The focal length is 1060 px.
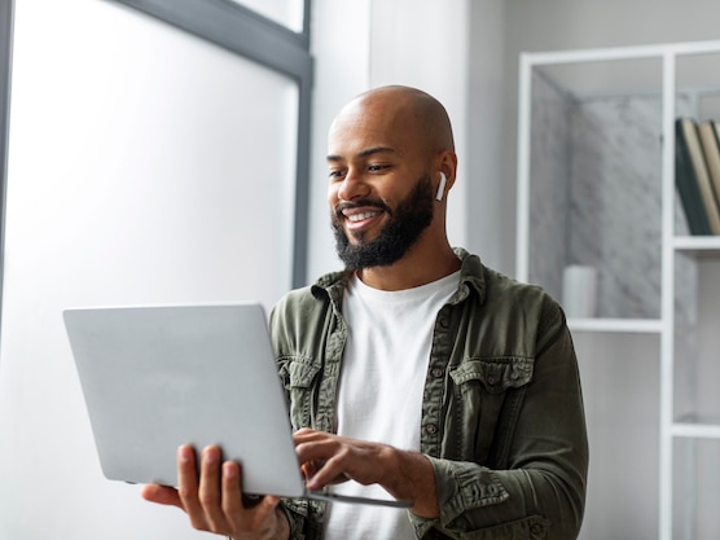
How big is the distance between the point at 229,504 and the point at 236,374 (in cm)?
15

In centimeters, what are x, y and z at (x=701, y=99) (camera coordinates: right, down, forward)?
(93, -46, 286)

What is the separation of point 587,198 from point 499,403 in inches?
65.3

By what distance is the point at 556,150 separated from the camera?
2.84 m

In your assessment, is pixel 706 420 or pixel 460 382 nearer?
pixel 460 382

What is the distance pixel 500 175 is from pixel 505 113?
18 centimetres

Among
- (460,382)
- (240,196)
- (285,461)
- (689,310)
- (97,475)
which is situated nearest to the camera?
(285,461)

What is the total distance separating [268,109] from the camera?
2527 mm

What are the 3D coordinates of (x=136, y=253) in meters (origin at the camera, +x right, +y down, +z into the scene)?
(-0.43, -0.03, 2.05)

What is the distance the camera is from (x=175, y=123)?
2171 millimetres

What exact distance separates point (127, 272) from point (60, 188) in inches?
9.9

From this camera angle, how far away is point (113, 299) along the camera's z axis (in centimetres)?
198

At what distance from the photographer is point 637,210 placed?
2.88 m

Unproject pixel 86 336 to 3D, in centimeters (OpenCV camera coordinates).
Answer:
(-30, 7, 117)

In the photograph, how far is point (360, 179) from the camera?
4.56 feet

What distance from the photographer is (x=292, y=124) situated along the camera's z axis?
2637 mm

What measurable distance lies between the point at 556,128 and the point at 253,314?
1.95 m

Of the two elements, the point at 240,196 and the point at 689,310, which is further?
the point at 689,310

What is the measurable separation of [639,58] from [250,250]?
1274 millimetres

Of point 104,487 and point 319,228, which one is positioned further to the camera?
point 319,228

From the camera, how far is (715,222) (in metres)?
2.46

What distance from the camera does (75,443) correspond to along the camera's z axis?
1868 mm

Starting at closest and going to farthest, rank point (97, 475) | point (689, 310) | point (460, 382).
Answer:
point (460, 382) < point (97, 475) < point (689, 310)
